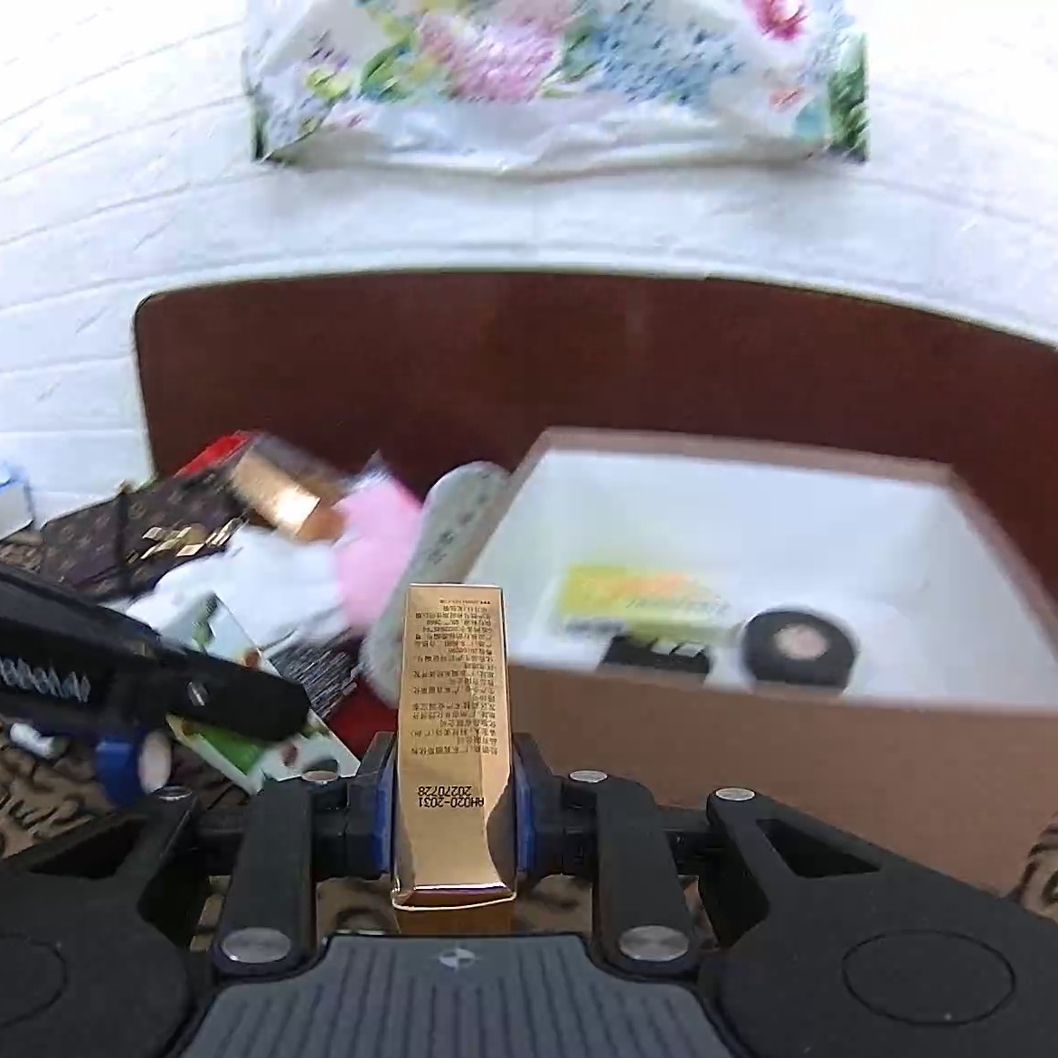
> In the actual world, the black disc @ (799, 647) is how far from the gold box @ (452, 714)?
(A) 21 centimeters
(B) 56 centimeters
(C) 91 centimeters
(D) 34 centimeters
D
> Which is at less depth: the container or the gold box?
(A) the gold box
(B) the container
A
> Hey, which is nearer the camera, the yellow packet or the black disc?
(A) the yellow packet
(B) the black disc
B
> How wide is the gold box, for grasping purposes?
(A) 1 centimeter
(B) 2 centimeters
B
